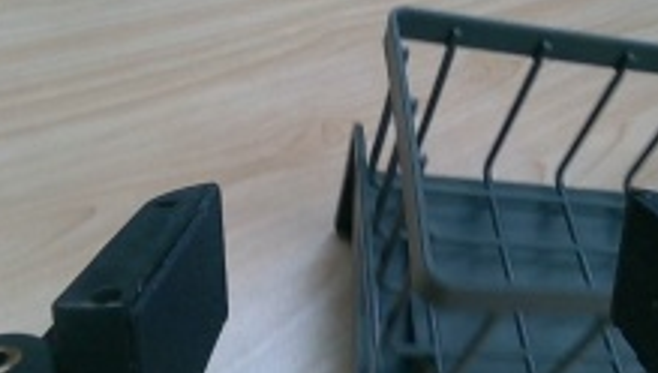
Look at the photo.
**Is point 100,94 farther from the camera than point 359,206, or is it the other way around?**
point 100,94

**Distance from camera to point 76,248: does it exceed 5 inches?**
yes

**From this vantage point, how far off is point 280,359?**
roughly 8.6 inches

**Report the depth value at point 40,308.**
roughly 8.6 inches

